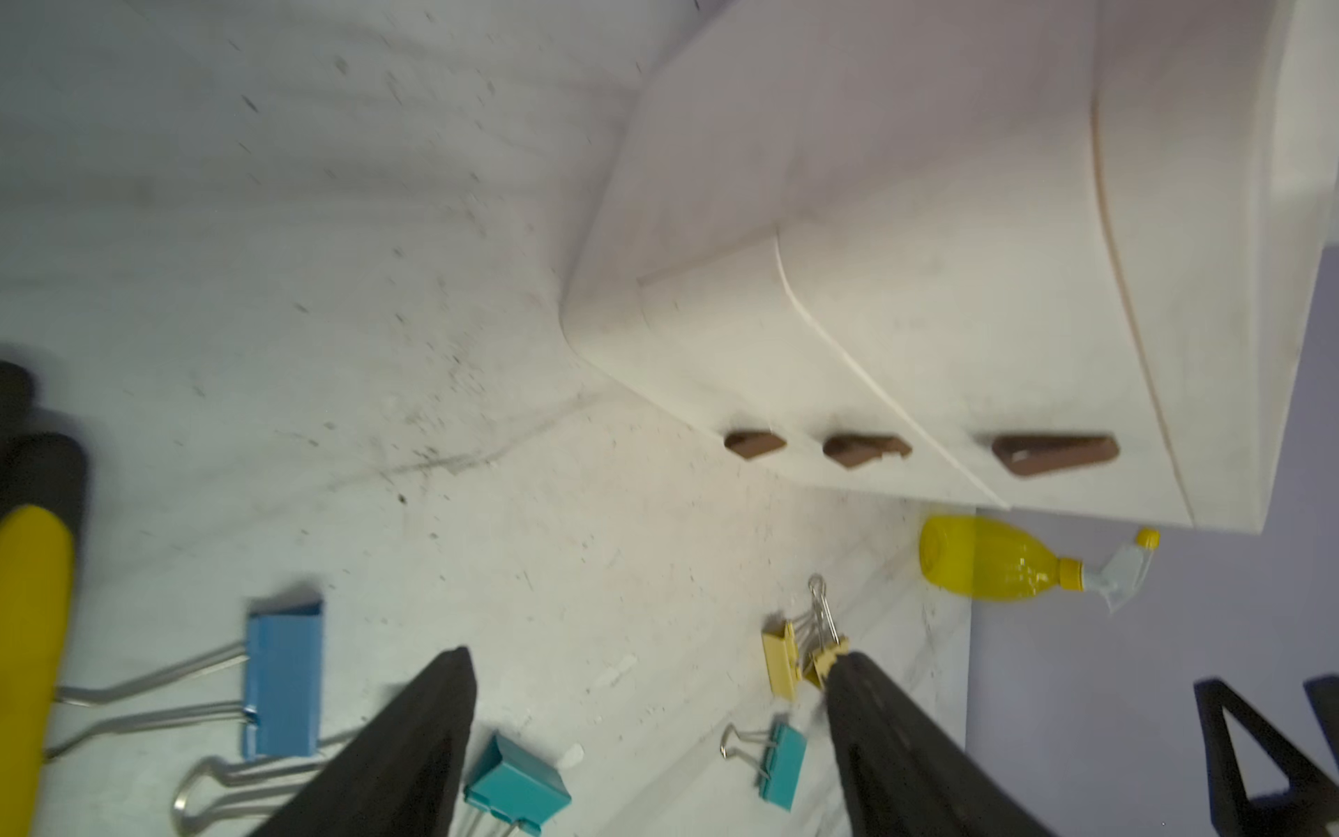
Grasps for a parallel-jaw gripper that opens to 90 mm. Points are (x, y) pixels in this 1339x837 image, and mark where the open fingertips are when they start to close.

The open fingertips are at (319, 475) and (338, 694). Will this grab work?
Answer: No

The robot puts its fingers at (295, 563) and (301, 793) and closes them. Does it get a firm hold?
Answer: Yes

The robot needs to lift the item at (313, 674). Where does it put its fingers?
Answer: [[285, 572], [289, 790]]

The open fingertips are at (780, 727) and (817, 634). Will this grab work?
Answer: No

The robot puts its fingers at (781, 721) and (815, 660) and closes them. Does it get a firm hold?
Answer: No

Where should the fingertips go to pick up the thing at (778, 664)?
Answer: [[755, 697], [799, 605]]

